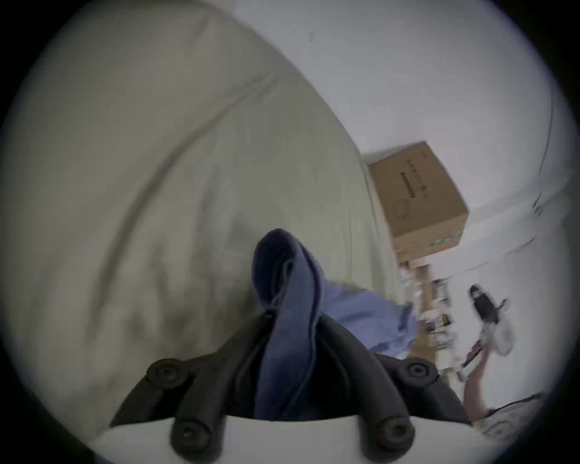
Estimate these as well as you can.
The spot at 358,143 has a depth from the camera of 970 mm.
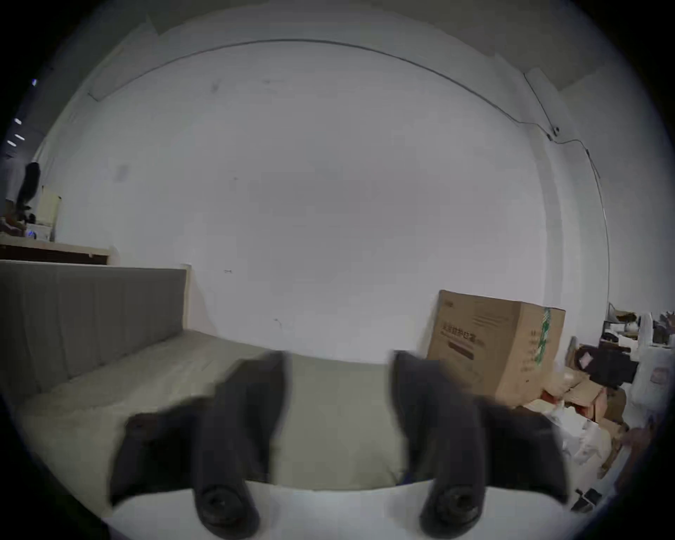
The spot at 210,237 has a depth from the camera of 1006 mm.
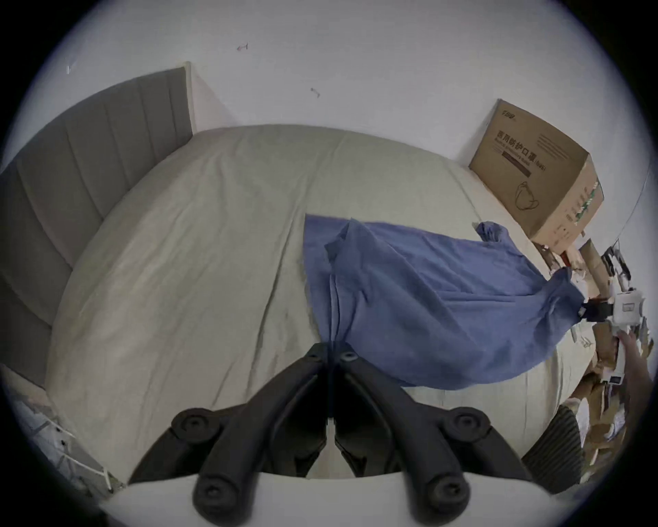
The spot at 472,306 has a depth from the camera of 250 mm.
